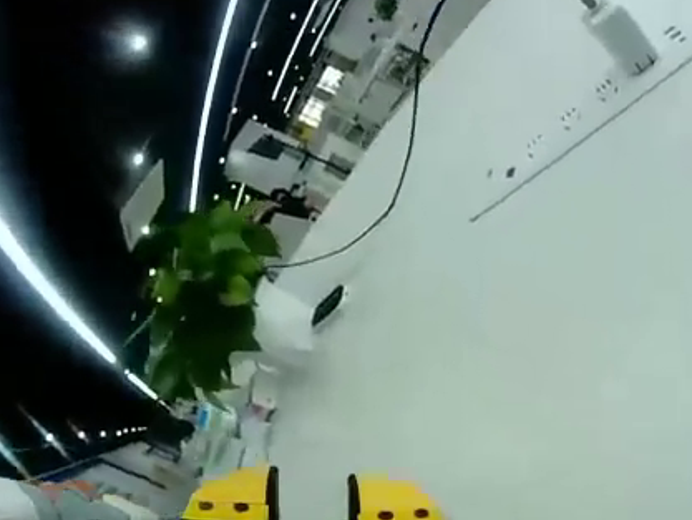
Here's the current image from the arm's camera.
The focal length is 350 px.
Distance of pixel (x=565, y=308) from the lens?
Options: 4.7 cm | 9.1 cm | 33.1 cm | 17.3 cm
17.3 cm
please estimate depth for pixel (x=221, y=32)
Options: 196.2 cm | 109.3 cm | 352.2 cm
352.2 cm
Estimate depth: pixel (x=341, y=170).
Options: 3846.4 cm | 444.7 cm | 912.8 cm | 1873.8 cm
444.7 cm
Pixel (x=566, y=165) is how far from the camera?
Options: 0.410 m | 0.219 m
0.219 m
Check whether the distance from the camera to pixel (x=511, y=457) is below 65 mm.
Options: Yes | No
No
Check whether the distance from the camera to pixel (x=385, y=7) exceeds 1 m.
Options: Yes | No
Yes
